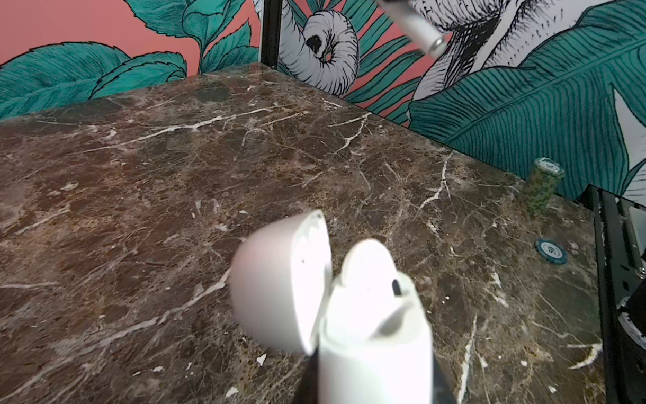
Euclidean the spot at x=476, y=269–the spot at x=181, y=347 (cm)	29.7
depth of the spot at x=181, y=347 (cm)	29.9
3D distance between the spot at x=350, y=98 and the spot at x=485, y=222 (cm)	44.2
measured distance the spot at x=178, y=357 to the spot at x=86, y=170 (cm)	25.8
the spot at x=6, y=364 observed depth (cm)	28.0
